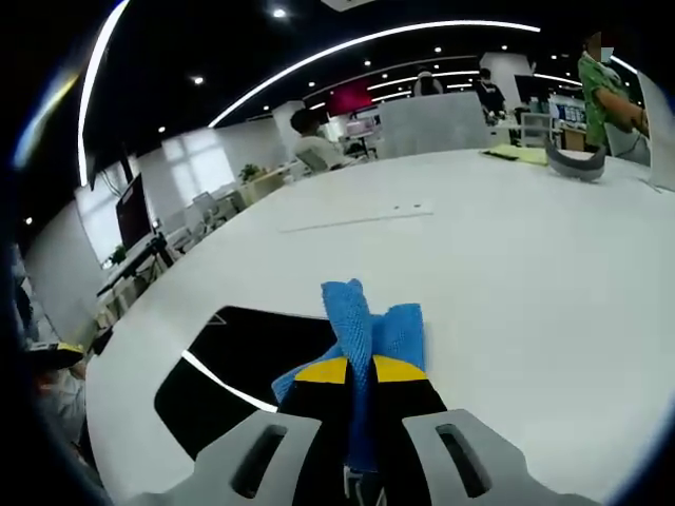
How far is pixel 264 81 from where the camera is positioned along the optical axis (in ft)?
9.27

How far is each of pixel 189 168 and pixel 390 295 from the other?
4898 mm

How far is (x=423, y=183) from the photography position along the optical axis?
43.2cm

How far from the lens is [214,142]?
3714 mm

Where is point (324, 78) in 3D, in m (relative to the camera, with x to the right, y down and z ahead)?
(-0.595, -4.185, 3.863)

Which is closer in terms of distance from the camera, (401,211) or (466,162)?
(401,211)

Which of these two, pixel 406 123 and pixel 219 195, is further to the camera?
pixel 219 195

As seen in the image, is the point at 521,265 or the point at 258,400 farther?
the point at 521,265

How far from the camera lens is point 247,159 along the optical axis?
443.2 centimetres

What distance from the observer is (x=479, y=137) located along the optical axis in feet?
2.22

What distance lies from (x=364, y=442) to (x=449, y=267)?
0.17 metres

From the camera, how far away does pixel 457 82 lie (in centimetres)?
379.0

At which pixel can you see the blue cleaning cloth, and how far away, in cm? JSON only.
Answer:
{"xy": [369, 331], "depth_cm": 11.2}

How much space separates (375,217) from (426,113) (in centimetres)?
71.0

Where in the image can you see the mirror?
(247, 357)

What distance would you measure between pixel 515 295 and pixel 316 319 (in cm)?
16.7

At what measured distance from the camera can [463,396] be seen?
0.10 meters

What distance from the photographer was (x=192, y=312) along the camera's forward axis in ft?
0.86

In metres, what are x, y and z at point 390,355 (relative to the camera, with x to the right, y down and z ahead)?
(0.021, 0.051, 0.106)
